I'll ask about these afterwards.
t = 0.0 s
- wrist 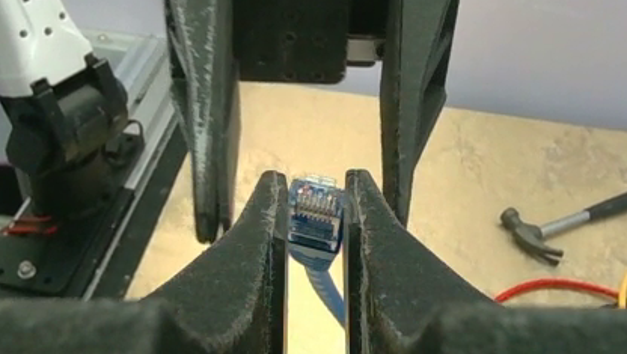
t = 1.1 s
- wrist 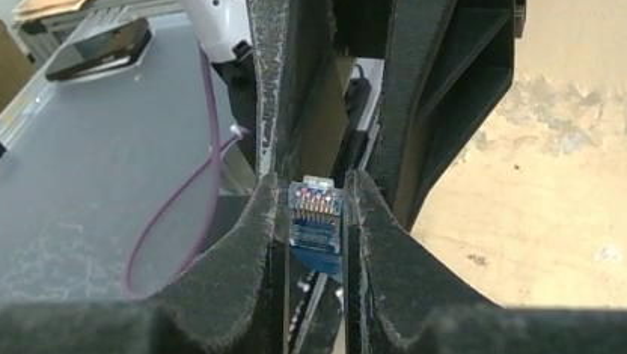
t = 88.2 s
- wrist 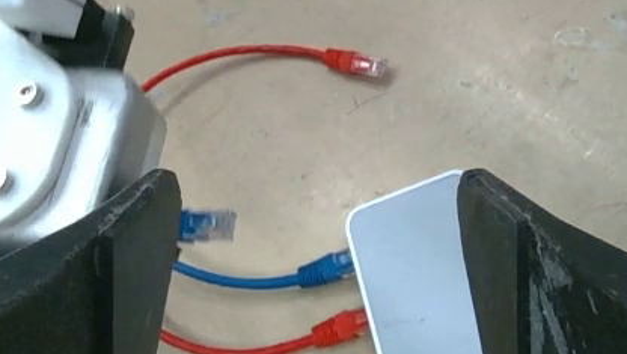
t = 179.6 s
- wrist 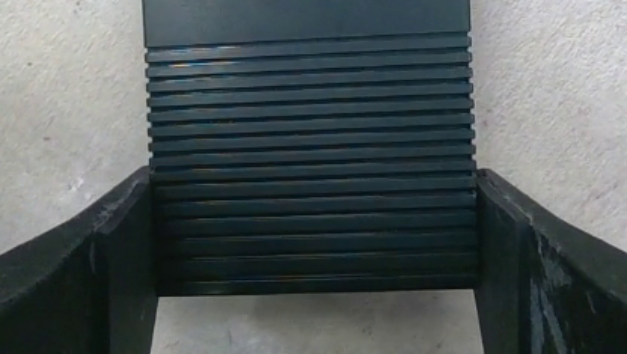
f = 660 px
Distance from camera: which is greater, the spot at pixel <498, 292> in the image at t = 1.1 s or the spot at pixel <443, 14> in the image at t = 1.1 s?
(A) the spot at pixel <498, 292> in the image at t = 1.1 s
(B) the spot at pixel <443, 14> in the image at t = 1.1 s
(A)
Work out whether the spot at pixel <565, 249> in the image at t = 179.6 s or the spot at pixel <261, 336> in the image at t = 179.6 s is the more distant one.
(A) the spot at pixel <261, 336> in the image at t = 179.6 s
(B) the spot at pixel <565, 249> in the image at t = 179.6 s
(A)
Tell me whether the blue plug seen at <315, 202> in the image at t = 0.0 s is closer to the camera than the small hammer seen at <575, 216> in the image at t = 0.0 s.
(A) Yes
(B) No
(A)
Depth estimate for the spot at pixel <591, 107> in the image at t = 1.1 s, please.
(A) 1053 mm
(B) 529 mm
(B)
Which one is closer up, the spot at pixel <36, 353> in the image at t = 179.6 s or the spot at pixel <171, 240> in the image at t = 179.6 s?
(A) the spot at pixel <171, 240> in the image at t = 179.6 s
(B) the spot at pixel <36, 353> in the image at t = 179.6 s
(B)
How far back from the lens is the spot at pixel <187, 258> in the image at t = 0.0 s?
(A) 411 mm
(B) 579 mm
(B)
